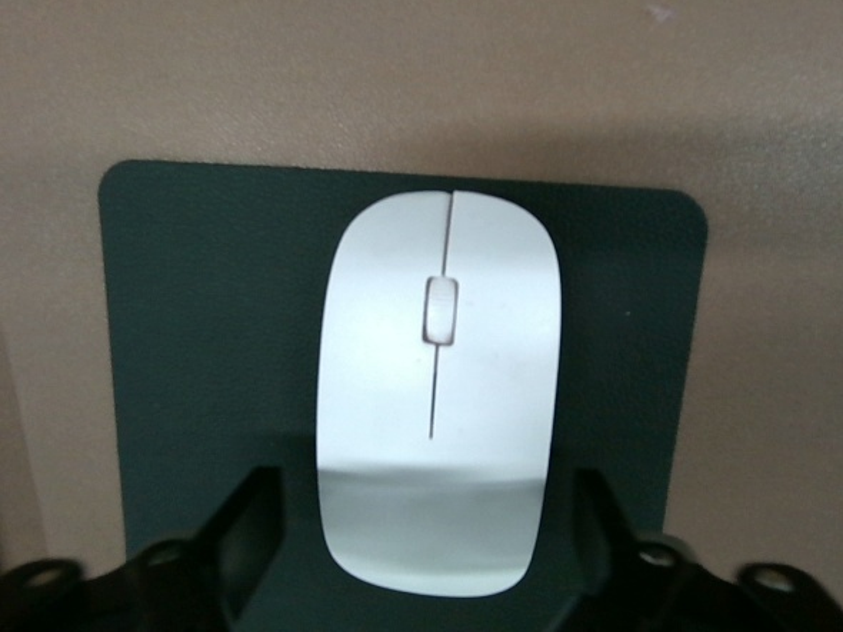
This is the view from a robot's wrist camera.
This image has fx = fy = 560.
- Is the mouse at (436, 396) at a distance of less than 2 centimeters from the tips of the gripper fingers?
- Nope.
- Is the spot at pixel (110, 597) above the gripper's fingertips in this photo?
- Nope.
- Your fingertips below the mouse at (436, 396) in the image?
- Yep.
